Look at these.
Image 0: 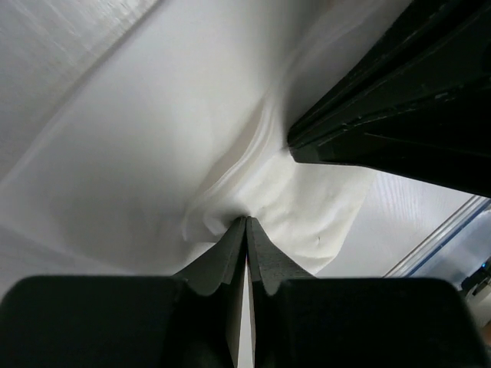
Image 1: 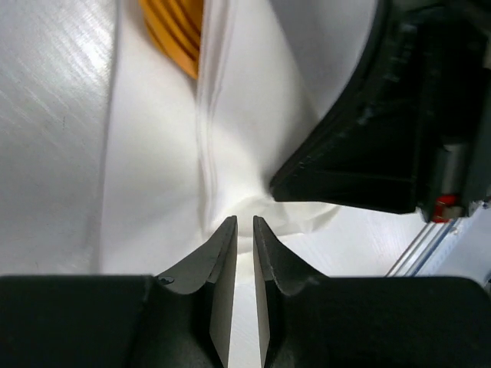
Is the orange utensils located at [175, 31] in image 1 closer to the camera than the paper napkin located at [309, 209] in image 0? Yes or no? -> Yes
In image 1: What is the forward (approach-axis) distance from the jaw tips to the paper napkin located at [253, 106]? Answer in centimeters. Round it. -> 6 cm
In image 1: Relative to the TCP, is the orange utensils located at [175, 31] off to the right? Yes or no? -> No
